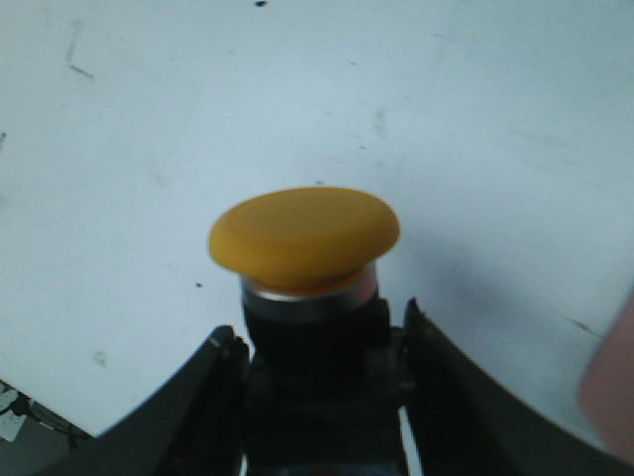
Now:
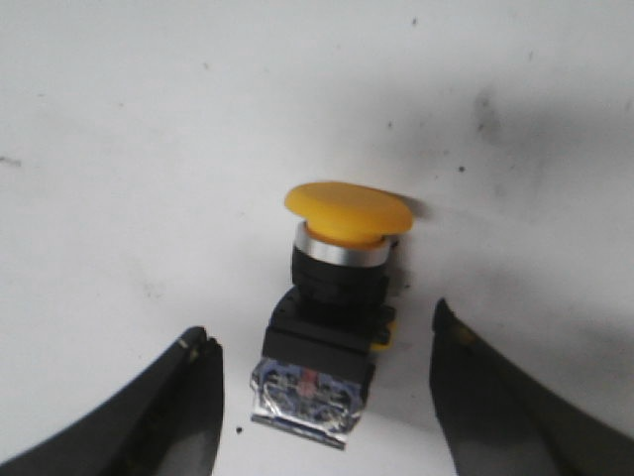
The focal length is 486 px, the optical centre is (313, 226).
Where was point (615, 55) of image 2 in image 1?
[451, 106]
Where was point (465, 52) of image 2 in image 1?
[378, 84]
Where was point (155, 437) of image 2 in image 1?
on the gripper
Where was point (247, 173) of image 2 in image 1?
[240, 120]
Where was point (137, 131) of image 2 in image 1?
[178, 78]
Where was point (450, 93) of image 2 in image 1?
[366, 104]
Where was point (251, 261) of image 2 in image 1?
[228, 175]
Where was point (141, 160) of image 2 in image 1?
[175, 96]
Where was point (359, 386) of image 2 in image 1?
moved
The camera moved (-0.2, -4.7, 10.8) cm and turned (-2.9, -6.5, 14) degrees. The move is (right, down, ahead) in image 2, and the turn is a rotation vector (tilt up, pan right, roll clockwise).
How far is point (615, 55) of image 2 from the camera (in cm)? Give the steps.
In image 1: (451, 106)
Lens distortion: small
Corrected for the turn = (451, 106) rotated by (2.9, 6.5, -14) degrees = (476, 36)
Shift in x = 476 - 615 = -139 px
Pixels from centre = 476 - 313 = 163 px
Depth = (focal length * move right - pixels from centre * move ahead) / shift = (486 * (-0.2) - 163 * 10.8) / (-139) = (-97.2 - 1760.4) / (-139) = -1857.6 / (-139) = 13.4 cm
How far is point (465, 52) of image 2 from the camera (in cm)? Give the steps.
In image 1: (378, 84)
Lens distortion: small
Corrected for the turn = (378, 84) rotated by (2.9, 6.5, -14) degrees = (395, 35)
Shift in x = 395 - 465 = -70 px
Pixels from centre = 395 - 313 = 82 px
Depth = (focal length * move right - pixels from centre * move ahead) / shift = (486 * (-0.2) - 82 * 10.8) / (-70) = (-97.2 - 885.6) / (-70) = -982.8 / (-70) = 14.0 cm
